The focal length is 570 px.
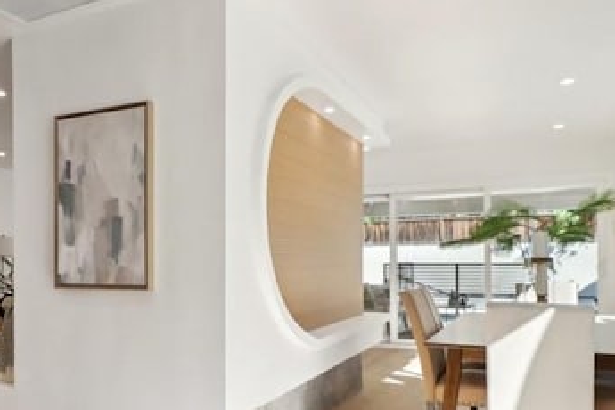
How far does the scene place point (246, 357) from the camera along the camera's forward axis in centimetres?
279

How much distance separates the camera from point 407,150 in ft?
25.2

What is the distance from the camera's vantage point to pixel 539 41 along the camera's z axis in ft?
12.8

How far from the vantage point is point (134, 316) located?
278 centimetres

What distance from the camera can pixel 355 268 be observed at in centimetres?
525

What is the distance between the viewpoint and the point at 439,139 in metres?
7.02

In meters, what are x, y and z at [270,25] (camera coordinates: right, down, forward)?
(-0.22, -0.97, 3.23)

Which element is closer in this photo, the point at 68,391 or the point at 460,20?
the point at 68,391

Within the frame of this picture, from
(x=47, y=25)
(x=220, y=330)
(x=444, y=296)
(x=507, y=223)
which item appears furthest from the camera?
(x=444, y=296)

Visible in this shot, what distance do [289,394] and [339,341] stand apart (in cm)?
53

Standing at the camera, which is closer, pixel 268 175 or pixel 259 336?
pixel 259 336

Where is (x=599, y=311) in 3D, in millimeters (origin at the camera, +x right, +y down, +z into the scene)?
(3272, 1246, 7026)

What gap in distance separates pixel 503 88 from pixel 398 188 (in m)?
2.91

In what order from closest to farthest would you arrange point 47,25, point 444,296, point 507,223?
point 47,25
point 507,223
point 444,296

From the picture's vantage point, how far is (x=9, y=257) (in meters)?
7.23

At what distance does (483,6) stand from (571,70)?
1556mm

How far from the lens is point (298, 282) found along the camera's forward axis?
3868mm

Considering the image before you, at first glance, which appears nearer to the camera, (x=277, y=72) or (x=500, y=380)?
(x=500, y=380)

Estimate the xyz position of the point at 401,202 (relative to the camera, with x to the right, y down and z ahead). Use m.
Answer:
(1.19, -0.01, 7.84)

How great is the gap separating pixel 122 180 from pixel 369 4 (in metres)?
1.59

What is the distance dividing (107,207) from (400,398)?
10.4 ft

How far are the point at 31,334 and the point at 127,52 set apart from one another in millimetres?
1651

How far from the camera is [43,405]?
2.92 metres
